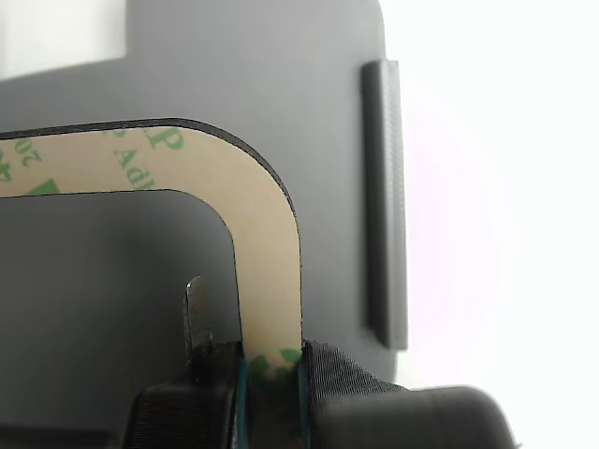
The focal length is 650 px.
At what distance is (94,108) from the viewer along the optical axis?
0.679 ft

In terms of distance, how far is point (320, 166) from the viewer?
210 mm

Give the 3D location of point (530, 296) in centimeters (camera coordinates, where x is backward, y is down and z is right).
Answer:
(-22.0, 2.0, 7.9)

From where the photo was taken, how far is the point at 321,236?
8.45 inches

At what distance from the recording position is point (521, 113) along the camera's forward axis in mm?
207

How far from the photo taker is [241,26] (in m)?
0.201

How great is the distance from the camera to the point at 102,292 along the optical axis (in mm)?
219

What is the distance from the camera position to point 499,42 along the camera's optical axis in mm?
202

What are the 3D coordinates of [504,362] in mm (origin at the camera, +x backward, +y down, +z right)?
(-225, 45, 71)

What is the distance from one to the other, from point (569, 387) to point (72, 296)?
19.2cm

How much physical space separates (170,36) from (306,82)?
0.160ft

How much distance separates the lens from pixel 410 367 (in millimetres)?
224

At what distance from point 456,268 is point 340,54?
82 millimetres

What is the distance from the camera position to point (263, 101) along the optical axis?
0.206m

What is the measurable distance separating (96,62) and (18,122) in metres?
0.037

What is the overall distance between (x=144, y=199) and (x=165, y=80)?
1.61 inches

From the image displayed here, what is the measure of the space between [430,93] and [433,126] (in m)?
0.011

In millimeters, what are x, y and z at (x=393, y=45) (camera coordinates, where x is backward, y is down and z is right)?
(-202, -64, 27)
